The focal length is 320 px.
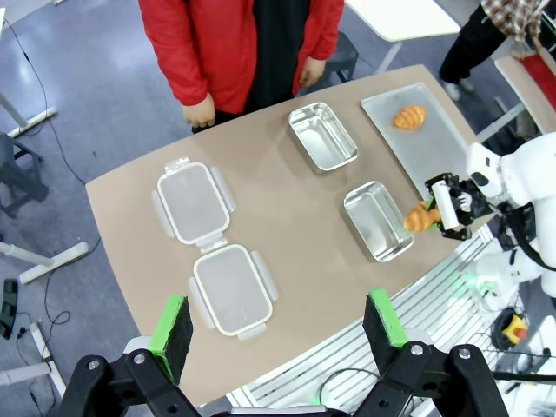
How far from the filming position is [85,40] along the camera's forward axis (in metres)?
1.85

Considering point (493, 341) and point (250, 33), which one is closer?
point (250, 33)

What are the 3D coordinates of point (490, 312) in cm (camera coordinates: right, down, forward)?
(74.1, 34.5, 88.5)

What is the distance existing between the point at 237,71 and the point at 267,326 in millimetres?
597

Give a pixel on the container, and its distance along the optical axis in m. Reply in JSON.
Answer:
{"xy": [375, 221], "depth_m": 0.784}

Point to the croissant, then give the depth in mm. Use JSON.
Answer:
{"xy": [417, 218], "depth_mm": 580}

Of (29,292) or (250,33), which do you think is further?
(29,292)

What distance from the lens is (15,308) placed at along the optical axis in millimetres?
1283

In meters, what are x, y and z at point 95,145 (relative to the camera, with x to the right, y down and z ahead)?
(-1.093, -0.405, 1.642)

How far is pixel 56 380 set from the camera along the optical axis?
3.969ft

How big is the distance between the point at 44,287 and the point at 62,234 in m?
0.32

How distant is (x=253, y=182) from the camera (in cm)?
76.5

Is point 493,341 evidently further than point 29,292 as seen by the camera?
No

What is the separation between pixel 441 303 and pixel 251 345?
63.6 centimetres

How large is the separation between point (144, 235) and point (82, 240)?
110.6cm

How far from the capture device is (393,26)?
1.07 meters

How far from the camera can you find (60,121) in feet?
5.40

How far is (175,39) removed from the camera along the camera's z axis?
562 mm

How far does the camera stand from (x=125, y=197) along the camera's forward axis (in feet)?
2.31
